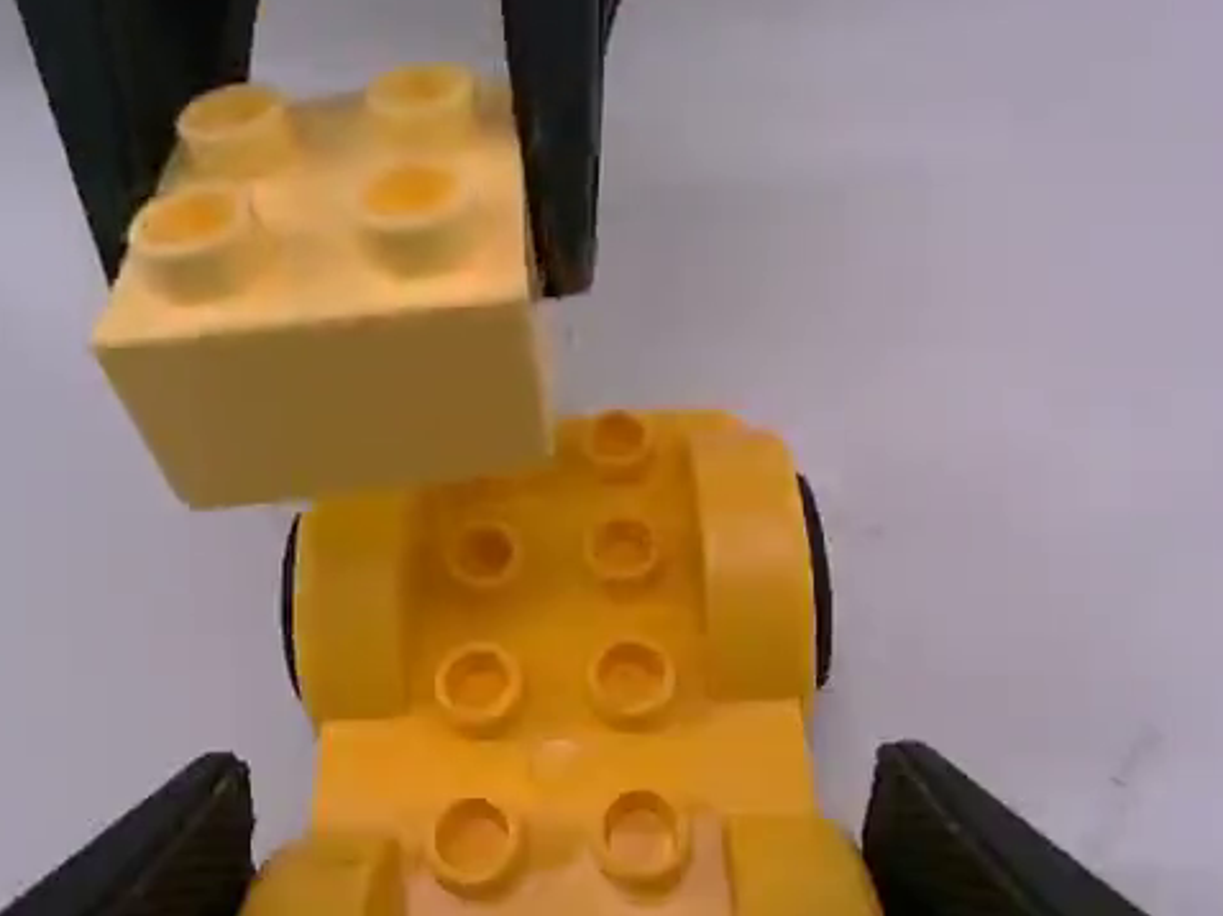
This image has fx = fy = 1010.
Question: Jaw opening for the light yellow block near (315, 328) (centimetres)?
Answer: Approx. 3.2 cm.

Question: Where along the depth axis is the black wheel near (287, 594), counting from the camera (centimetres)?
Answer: Approx. 11.2 cm.

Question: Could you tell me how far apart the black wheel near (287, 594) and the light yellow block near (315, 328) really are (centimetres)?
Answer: Approx. 4.8 cm.

